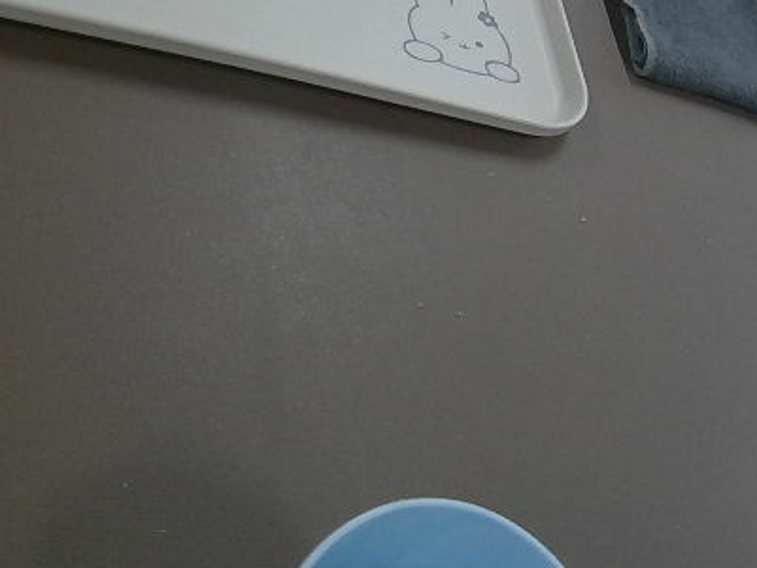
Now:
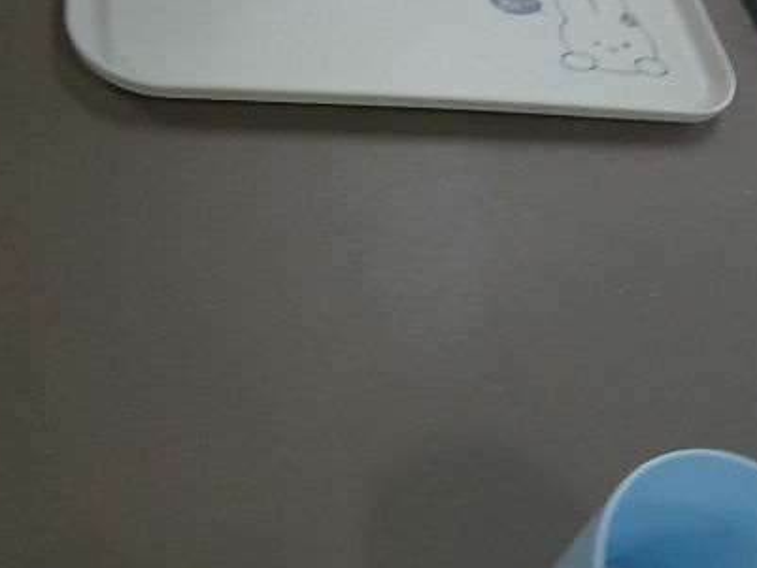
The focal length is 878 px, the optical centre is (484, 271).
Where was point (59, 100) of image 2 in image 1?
out of view
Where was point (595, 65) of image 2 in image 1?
[440, 58]
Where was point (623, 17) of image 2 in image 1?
[481, 16]
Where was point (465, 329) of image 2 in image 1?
[229, 321]
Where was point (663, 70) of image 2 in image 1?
[515, 77]
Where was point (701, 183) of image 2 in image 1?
[537, 201]
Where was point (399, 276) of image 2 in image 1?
[158, 249]
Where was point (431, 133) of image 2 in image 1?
[234, 95]
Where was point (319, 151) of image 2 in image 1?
[89, 93]
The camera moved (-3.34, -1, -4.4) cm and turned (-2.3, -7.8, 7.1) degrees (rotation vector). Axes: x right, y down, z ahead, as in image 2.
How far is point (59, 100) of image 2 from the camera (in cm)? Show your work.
Match in image 1: out of view, so can't triangulate
Depth ≈ 33.0 cm
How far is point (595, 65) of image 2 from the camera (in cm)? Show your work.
Match in image 1: (440, 58)
Lens distortion: small
With the camera's turn undone = (440, 58) rotated by (2.3, 7.8, -7.1) degrees = (531, 20)
Parallax in x = 531 - 595 = -64 px
Pixels from centre = 531 - 484 = 47 px
Depth = (focal length * move right - pixels from centre * move ahead) / parallax = (878 * (-3.34) - 47 * (-4.4)) / (-64) = (-2932.52 - (-206.8)) / (-64) = -2725.72 / (-64) = 42.6 cm
